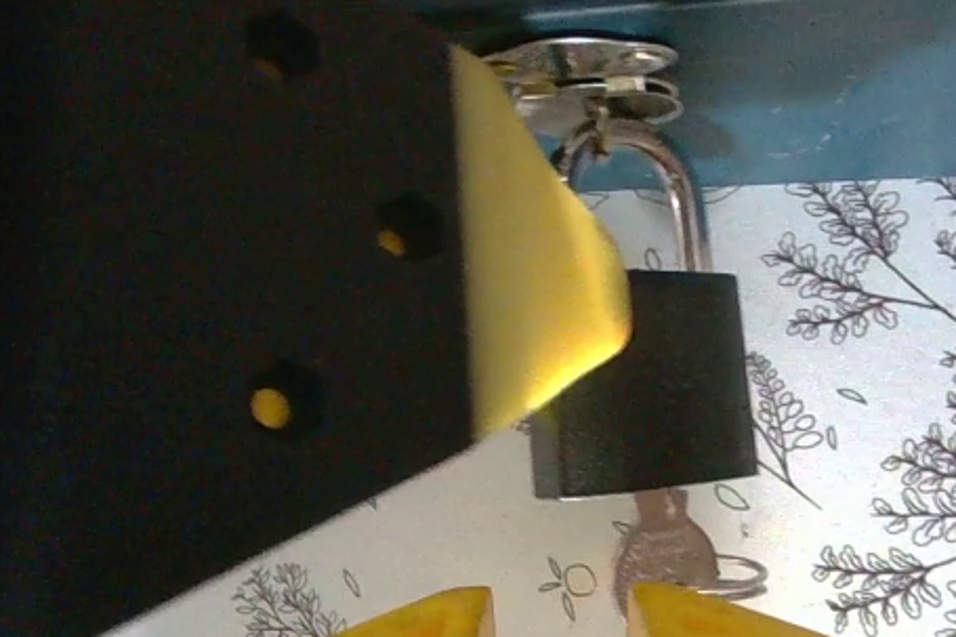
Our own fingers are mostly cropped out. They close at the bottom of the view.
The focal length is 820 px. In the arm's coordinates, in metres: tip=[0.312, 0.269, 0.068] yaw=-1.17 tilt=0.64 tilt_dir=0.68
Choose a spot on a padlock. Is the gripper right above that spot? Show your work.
Padlock: at (648, 383)
Going straight down, the gripper lands at: (619, 565)
Gap right in the image ≈ 0.009 m
Gap up in the image ≈ 0.027 m
Image right, in the arm's axes = (cos(yaw), sin(yaw)) = (cos(-1.17), sin(-1.17)) = (0.390, -0.921)
Image up, in the arm's axes = (-sin(yaw), cos(yaw)) = (0.921, 0.390)
Move = gap right × image right + gap up × image up = 0.009 × (0.390, -0.921) + 0.027 × (0.921, 0.390) = (0.028, 0.002) m
New position = tip + move = (0.312, 0.269) + (0.028, 0.002) = (0.340, 0.271) m
Length of the move = √(0.028² + 0.002²) = 0.028 m
Lined up (within 0.02 m)? 0.028 ≥ 0.02, so no
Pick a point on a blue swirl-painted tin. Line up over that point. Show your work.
Blue swirl-painted tin: at (881, 85)
Going straight down, the gripper lands at: (619, 565)
Gap right in the image ≈ 0.041 m
Gap up in the image ≈ 0.063 m
Image right, in the arm's axes = (cos(yaw), sin(yaw)) = (cos(-1.17), sin(-1.17)) = (0.390, -0.921)
Image up, in the arm's axes = (-sin(yaw), cos(yaw)) = (0.921, 0.390)
Move = gap right × image right + gap up × image up = 0.041 × (0.390, -0.921) + 0.063 × (0.921, 0.390) = (0.074, -0.013) m
New position = tip + move = (0.312, 0.269) + (0.074, -0.013) = (0.386, 0.256) m
Length of the move = √(0.074² + (-0.013)²) = 0.075 m
Lined up to begin with (within 0.02 m)? 0.075 ≥ 0.02, so no
